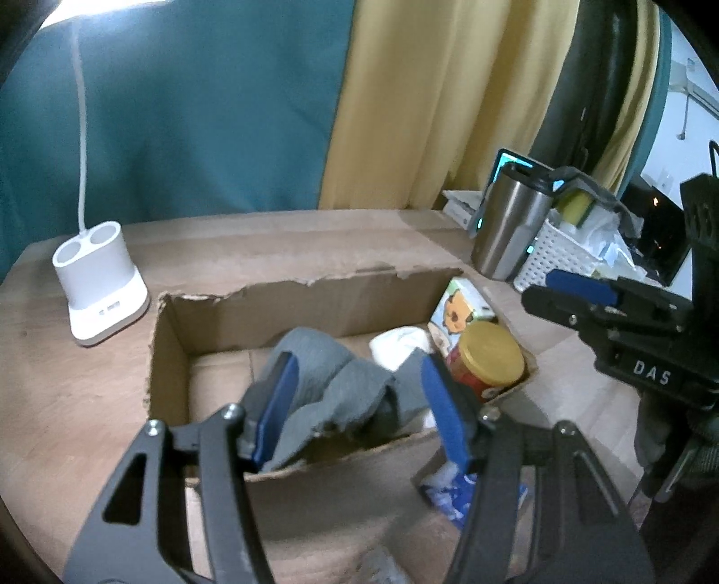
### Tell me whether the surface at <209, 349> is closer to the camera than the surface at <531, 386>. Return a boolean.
true

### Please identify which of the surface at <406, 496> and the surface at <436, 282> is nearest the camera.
The surface at <406, 496>, it seems.

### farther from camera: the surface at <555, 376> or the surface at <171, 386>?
the surface at <555, 376>

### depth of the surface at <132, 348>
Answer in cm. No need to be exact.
It's about 19 cm away.

